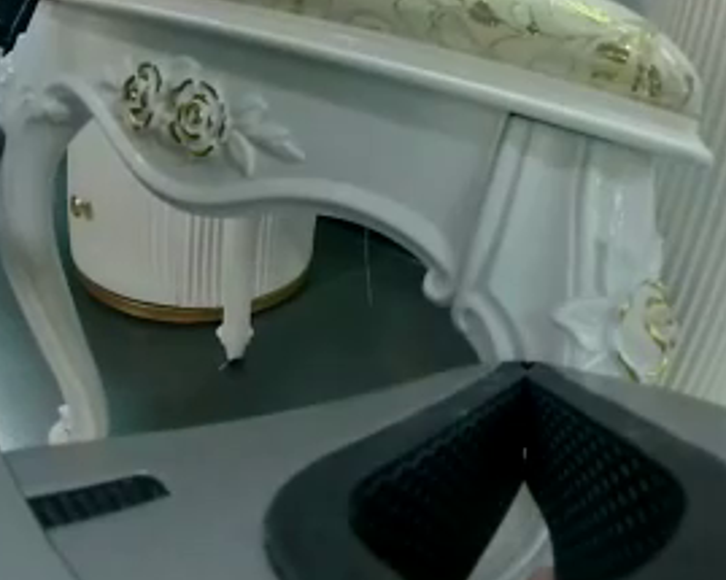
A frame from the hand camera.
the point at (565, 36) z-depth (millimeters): 75
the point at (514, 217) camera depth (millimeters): 104
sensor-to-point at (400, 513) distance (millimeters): 83
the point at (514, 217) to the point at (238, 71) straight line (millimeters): 106
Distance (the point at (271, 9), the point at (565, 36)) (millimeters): 95
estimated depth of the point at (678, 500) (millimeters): 54
